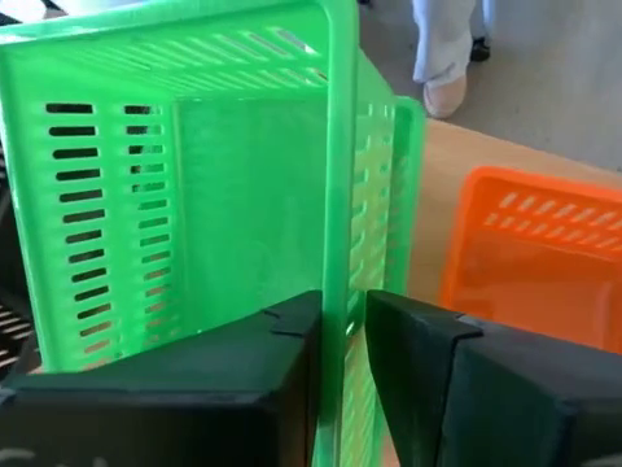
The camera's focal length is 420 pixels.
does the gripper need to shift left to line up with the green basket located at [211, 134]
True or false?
true
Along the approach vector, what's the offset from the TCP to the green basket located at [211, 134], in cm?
9.8
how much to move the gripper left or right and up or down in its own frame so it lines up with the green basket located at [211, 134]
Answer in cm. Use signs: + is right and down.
-5.5, -3.4
